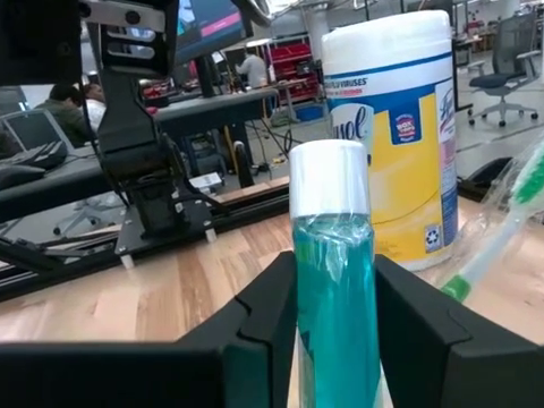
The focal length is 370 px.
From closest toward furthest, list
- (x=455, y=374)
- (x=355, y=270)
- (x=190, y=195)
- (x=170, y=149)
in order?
(x=455, y=374) → (x=355, y=270) → (x=170, y=149) → (x=190, y=195)

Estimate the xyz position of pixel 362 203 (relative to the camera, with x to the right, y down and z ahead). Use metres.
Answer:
(0.024, 0.000, 0.097)

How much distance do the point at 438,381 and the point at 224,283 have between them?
33.6cm

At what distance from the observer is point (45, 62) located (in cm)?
15.5

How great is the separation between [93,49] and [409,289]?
19.1 cm

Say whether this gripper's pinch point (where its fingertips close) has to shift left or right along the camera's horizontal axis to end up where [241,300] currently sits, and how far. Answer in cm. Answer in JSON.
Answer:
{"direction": "left", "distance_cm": 2.4}

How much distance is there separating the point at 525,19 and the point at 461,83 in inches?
49.52

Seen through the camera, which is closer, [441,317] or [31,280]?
[441,317]

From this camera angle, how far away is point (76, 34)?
0.514 feet

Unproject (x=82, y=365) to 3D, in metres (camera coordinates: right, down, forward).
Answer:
(-0.018, 0.016, 0.037)

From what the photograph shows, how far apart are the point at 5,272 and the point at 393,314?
55.9 centimetres

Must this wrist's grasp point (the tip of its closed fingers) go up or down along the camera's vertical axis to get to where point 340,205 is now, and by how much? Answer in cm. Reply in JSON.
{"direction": "up", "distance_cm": 1.8}

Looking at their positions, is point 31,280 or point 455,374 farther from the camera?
point 31,280

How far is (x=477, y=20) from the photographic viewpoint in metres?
4.561

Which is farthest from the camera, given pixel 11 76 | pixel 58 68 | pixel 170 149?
pixel 170 149

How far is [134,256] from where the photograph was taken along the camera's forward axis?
0.475 meters

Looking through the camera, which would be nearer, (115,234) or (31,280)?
(31,280)

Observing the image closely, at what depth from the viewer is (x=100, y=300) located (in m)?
0.409

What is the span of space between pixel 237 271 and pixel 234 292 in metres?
0.043

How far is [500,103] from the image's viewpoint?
13.663 feet

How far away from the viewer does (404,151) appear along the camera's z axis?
0.936 ft

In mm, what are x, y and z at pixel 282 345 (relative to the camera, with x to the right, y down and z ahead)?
(2, 28, 72)

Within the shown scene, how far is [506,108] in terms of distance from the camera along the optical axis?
13.655ft

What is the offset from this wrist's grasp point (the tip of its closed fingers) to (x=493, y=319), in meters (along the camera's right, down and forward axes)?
(0.141, 0.064, 0.144)

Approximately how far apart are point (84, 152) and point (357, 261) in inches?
43.50

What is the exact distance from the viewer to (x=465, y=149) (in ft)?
11.160

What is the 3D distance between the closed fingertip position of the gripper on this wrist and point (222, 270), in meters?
0.319
